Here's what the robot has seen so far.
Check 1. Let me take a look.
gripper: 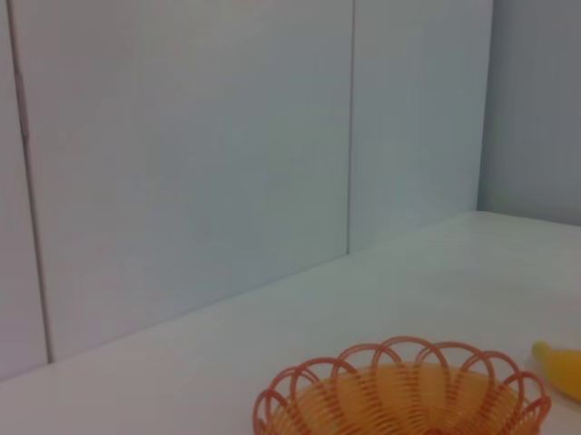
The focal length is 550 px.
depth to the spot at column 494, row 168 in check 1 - 960 millimetres
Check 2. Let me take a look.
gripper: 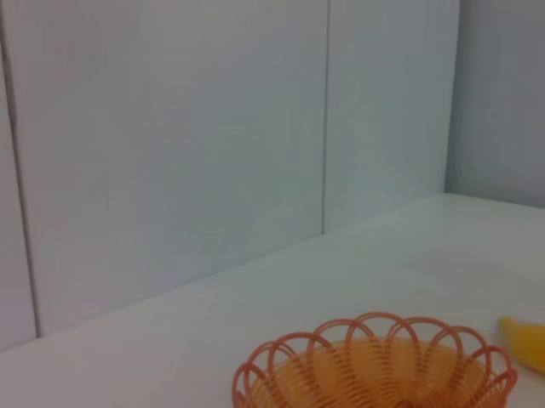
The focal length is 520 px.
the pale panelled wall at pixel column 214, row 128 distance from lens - 523 millimetres
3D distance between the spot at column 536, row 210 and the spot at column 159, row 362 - 680 millimetres
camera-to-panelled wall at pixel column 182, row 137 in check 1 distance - 486 millimetres
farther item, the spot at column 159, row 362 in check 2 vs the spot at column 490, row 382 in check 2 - the spot at column 159, row 362 in check 2
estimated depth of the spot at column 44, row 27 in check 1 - 386 millimetres
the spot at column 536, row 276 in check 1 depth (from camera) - 642 millimetres
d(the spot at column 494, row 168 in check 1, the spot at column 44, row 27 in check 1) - 781 millimetres
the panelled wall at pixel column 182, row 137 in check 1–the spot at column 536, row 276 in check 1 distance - 432 millimetres
